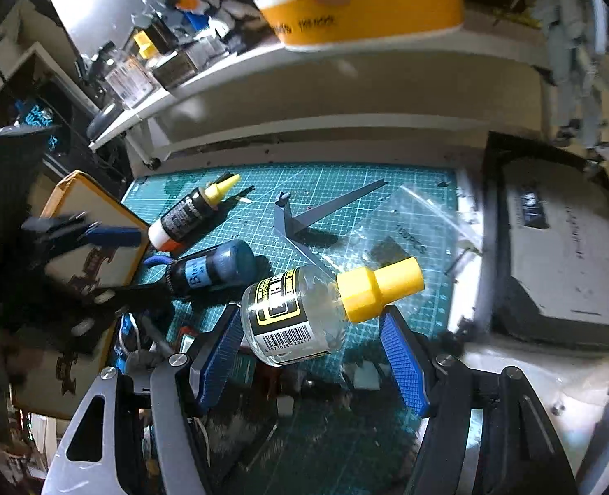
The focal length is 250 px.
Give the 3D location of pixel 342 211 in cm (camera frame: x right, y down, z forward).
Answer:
(3.4, -3.3, 23.0)

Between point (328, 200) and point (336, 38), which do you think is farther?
point (328, 200)

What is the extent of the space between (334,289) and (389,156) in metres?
0.182

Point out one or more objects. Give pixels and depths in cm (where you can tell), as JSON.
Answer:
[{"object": "green cutting mat", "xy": [345, 185], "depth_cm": 24.2}, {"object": "cluttered white shelf", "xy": [257, 59], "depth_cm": 14.9}, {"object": "yellow cap", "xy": [377, 290], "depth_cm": 10.6}, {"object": "cardboard box", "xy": [110, 210], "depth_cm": 26.2}, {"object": "clear bag", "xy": [415, 243]}]

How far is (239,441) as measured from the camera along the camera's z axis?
0.162m

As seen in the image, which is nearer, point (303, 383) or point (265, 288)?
point (265, 288)

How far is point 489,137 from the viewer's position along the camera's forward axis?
163 mm

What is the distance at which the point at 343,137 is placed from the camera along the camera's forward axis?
27.2 centimetres

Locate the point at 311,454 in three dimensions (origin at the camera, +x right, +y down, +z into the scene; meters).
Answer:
(0.004, 0.154, 0.143)

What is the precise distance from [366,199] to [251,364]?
0.169 m

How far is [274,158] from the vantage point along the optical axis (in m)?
0.303

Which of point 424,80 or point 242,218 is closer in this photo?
point 424,80

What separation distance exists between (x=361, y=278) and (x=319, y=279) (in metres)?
0.020

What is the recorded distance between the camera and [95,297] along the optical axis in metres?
0.103

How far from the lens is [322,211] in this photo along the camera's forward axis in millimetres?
237

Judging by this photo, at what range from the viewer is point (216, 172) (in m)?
0.338

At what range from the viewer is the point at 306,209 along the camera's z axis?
0.246m

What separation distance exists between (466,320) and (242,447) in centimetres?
20.3
